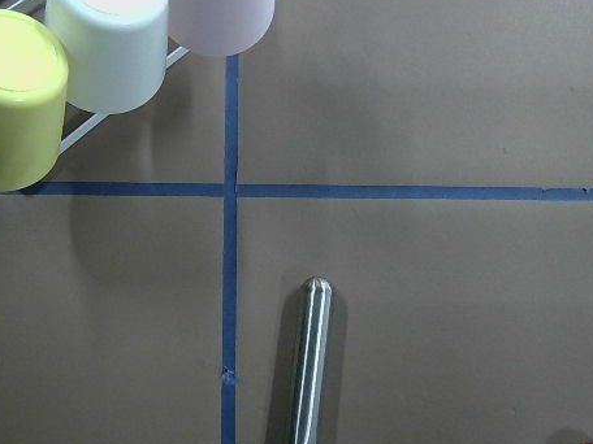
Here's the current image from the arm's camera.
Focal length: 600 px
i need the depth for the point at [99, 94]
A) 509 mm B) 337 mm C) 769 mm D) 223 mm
B)
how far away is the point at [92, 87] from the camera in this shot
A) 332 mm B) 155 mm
A)
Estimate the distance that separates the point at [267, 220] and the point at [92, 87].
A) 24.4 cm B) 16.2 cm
B)
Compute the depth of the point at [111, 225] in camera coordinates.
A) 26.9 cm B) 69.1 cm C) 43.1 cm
C)
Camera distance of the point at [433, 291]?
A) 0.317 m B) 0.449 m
B)
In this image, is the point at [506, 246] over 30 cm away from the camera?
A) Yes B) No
A)
